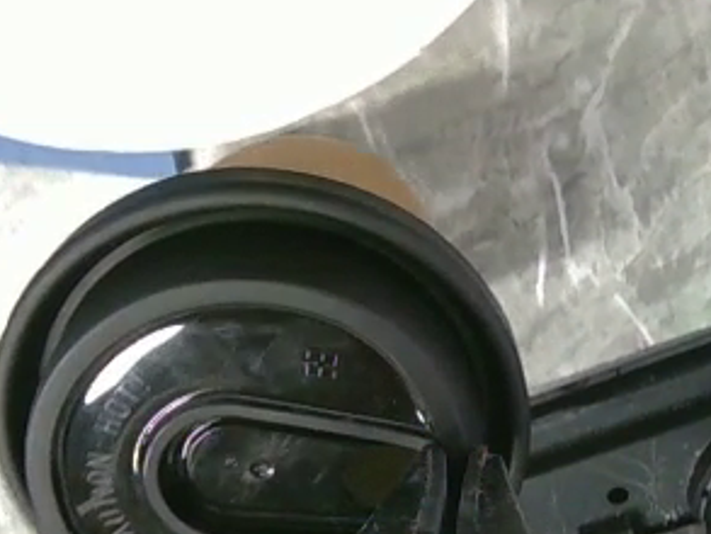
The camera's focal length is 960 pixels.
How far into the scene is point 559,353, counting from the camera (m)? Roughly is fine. That's 0.25m.
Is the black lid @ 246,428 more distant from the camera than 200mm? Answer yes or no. no
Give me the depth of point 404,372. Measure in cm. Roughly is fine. That's 14cm.
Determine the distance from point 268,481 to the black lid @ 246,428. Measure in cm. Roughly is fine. roughly 1cm
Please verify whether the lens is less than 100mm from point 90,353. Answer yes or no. no
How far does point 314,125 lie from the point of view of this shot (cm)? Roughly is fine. I'd say 24cm.
